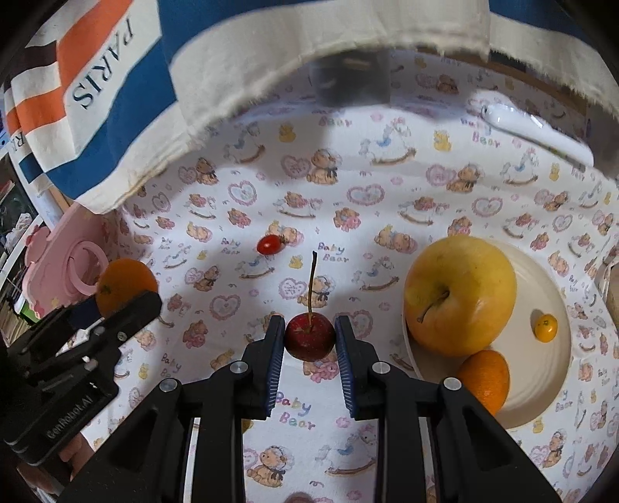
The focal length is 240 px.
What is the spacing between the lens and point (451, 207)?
0.21 meters

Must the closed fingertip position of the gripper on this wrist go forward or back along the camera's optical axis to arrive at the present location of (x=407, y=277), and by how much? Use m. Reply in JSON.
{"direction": "forward", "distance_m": 0.040}

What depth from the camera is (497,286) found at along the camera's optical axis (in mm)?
111

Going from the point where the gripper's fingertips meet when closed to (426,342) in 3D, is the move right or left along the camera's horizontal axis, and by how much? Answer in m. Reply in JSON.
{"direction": "right", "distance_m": 0.077}

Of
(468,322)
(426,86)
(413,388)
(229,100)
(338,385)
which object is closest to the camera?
(413,388)

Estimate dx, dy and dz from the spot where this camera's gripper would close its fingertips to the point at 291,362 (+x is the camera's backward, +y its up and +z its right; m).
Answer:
(-0.059, -0.049, -0.017)

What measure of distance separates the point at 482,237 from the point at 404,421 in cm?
25.6

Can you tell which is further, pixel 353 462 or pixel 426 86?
pixel 426 86

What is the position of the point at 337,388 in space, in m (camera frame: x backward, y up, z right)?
(-0.167, -0.101, 0.022)

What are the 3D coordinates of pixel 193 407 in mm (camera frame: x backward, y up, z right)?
(-62, -50, -39)

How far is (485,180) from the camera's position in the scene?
0.17 meters

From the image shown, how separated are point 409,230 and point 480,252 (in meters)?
0.13

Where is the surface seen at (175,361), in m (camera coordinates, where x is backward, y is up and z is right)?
(-0.197, -0.102, -0.136)

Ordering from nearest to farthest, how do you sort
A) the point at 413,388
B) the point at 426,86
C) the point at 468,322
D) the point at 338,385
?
1. the point at 413,388
2. the point at 468,322
3. the point at 338,385
4. the point at 426,86

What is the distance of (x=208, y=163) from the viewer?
0.22 meters

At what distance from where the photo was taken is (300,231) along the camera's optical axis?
28.0 centimetres

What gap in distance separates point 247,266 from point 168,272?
123 millimetres

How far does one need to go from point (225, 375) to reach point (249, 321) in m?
0.15

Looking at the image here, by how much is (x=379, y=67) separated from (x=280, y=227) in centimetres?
21.0

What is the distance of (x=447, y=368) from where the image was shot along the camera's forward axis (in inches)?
5.66

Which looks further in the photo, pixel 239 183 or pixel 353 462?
pixel 239 183

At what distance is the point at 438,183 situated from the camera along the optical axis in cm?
18.6

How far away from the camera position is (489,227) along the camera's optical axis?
0.700 ft

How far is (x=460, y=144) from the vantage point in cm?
14.9

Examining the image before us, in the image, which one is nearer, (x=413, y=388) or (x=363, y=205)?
(x=413, y=388)

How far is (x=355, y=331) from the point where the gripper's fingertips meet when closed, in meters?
0.08

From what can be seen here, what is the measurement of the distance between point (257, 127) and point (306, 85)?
0.352 feet
